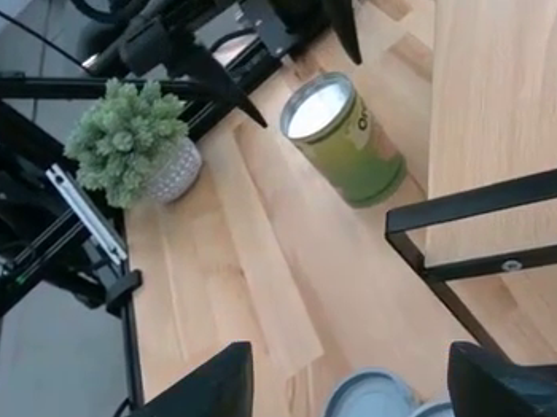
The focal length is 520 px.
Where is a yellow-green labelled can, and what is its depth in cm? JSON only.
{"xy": [330, 126], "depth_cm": 38.2}
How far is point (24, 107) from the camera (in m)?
0.643
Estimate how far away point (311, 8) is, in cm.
63.9
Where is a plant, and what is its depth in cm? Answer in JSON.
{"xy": [128, 134], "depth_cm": 56.3}
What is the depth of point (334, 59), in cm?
60.2
